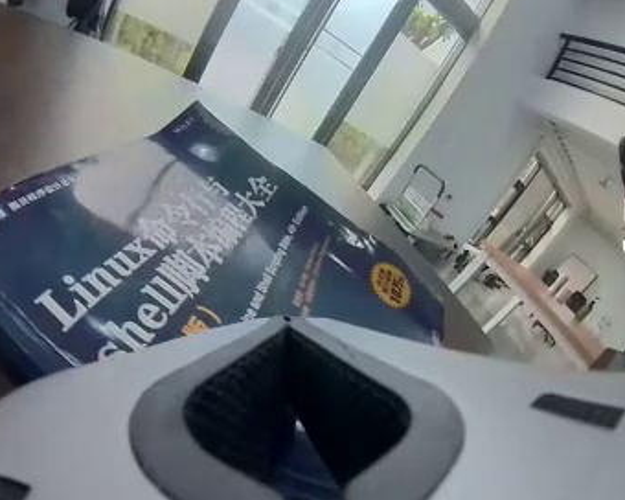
closer: pixel x=499, y=76 or pixel x=453, y=13 ... Pixel x=453, y=13.
camera range to pixel x=168, y=50 ... 196 cm.
pixel x=386, y=164 depth from viewpoint ... 339 cm.
camera proximity pixel x=528, y=76 vs pixel x=517, y=125 ... Pixel x=528, y=76.
distance from camera to pixel x=280, y=79 ... 243 cm.
est. distance pixel x=280, y=79 to pixel x=517, y=125 ... 335 cm.
